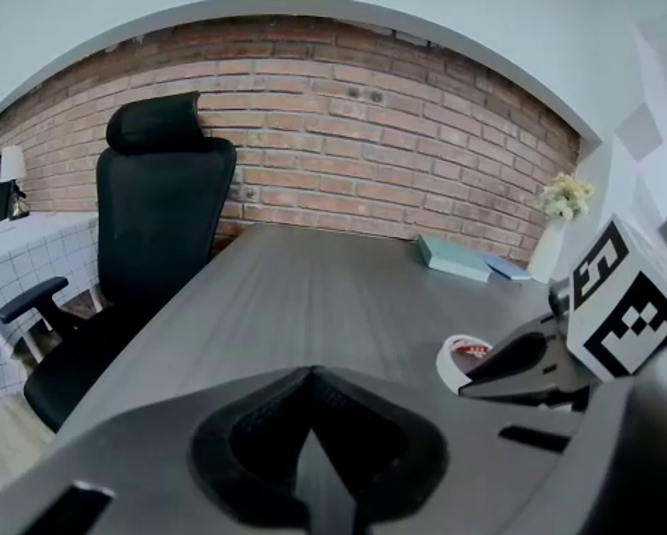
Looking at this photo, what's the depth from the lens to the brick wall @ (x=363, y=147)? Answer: 60.4 cm
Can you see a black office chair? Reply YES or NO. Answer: YES
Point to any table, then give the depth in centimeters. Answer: (x=320, y=288), 33.7 cm
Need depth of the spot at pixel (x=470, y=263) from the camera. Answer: 51.9 cm
